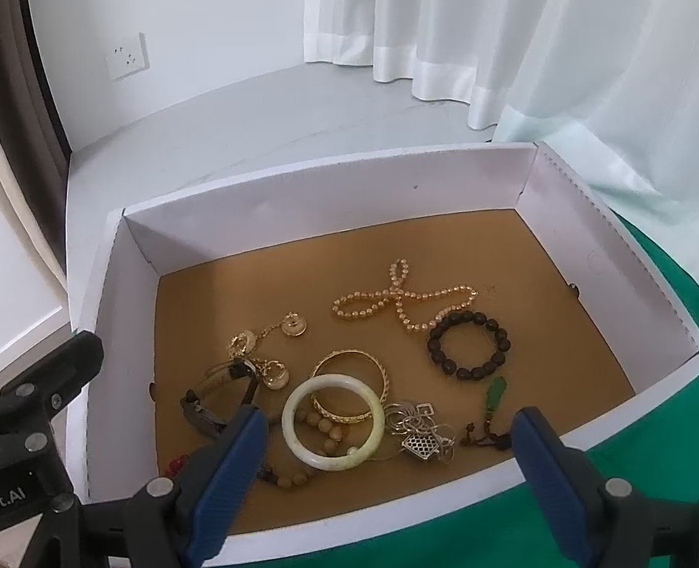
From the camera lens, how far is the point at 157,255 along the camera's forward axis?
376mm

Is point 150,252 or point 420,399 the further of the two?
point 150,252

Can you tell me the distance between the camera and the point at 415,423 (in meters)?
0.285

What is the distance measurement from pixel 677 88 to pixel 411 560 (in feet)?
1.973

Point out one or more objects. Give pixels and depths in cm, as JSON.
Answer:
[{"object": "box", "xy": [330, 224], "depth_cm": 41.6}]

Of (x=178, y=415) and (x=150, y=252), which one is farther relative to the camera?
(x=150, y=252)

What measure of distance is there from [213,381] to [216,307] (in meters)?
0.091

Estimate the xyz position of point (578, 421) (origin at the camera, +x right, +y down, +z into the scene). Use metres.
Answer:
(0.204, 0.123, 0.279)

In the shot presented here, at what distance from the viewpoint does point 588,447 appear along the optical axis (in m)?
0.176

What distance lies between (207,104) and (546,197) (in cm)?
69.0

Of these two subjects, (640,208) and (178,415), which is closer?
(178,415)

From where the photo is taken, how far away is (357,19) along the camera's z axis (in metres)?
0.724

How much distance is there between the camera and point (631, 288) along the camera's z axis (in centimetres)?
28.7

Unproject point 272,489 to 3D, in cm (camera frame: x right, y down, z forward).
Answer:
(-6.3, 15.7, 25.8)

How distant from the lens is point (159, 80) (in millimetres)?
678

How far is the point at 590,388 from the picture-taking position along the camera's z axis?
30.0 cm

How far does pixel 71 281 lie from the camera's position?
412mm

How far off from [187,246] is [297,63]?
699mm
